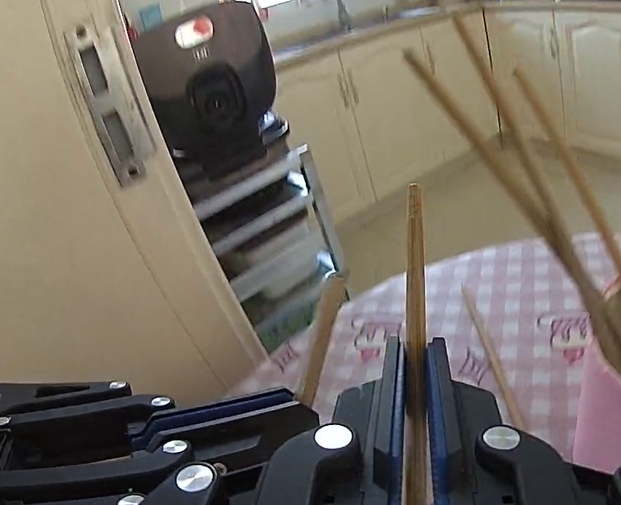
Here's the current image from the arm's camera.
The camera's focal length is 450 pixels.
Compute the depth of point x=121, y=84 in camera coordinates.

0.33 m

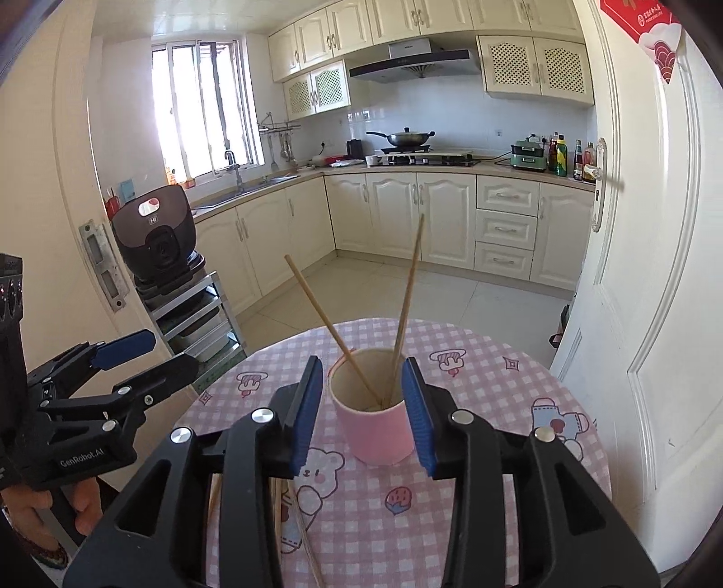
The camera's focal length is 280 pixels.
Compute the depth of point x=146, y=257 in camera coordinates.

0.65 m

